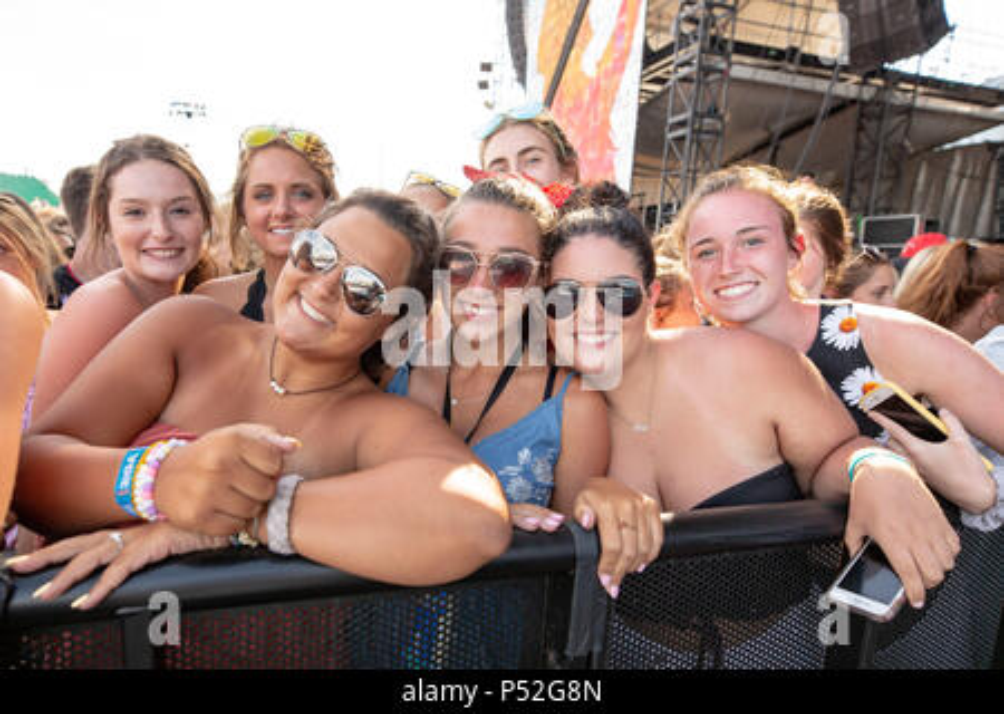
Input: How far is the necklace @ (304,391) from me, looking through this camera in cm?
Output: From the lens, the necklace @ (304,391) is about 98.3 cm away.
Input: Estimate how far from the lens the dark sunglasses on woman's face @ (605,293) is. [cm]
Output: The dark sunglasses on woman's face @ (605,293) has a depth from the camera of 104.1 cm.
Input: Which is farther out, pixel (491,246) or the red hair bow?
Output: Of the two, pixel (491,246) and the red hair bow, the farther is the red hair bow.
